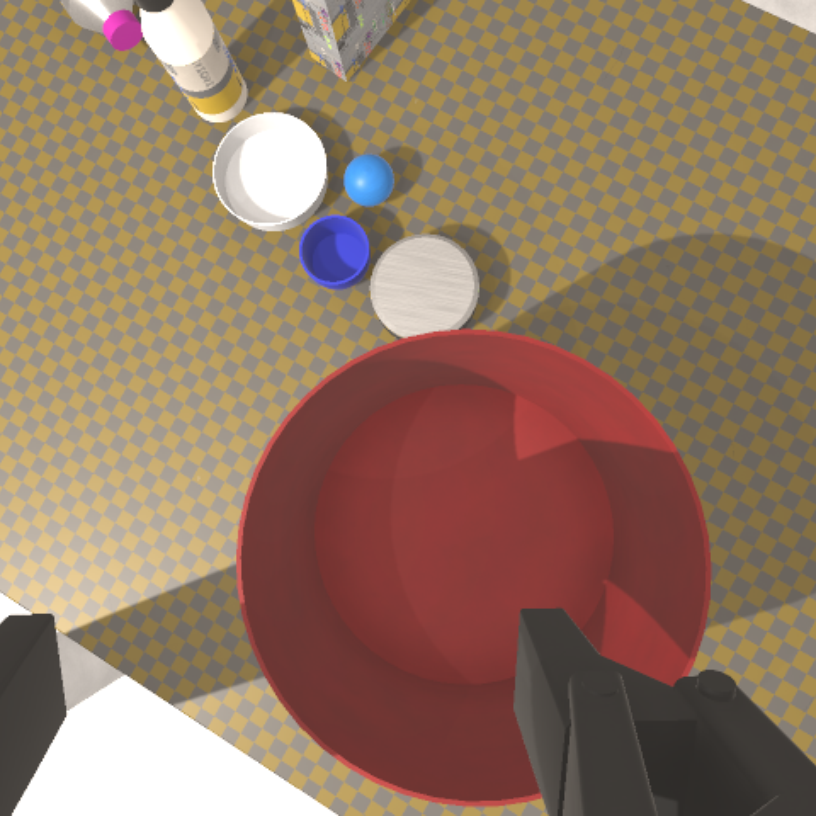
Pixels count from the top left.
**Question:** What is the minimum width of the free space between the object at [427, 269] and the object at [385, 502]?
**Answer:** 2.9 centimeters.

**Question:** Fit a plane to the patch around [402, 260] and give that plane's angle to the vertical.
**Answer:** 90°.

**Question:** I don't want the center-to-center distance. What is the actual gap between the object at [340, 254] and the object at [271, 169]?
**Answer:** 1.5 centimeters.

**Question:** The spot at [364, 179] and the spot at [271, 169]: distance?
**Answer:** 9.6 centimeters.

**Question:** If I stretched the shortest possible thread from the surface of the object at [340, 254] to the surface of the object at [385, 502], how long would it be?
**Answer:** 9.3 centimeters.

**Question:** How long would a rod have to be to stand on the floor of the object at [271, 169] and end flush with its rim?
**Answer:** 2.2 centimeters.

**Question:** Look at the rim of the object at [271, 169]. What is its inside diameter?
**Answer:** 9.2 centimeters.

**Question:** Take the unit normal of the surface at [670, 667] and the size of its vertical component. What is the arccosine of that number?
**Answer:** 90°.

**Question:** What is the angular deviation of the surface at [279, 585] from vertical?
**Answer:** 1°.

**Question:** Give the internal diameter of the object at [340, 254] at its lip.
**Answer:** 5.2 centimeters.

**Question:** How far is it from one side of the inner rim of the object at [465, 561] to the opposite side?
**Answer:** 24.6 centimeters.

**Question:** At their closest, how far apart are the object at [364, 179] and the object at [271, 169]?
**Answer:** 1.5 centimeters.

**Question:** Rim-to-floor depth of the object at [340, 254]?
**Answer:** 3.0 centimeters.

